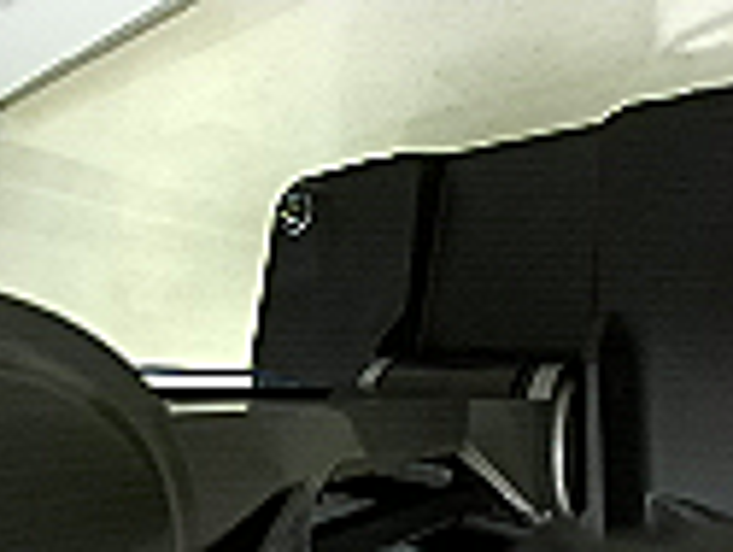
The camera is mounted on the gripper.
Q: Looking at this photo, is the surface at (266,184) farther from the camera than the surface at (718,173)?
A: yes
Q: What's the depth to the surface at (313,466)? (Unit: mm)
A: 242 mm
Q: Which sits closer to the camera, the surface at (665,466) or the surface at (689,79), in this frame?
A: the surface at (665,466)
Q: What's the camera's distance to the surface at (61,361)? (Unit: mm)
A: 156 mm
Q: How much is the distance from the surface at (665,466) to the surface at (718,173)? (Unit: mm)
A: 229 mm
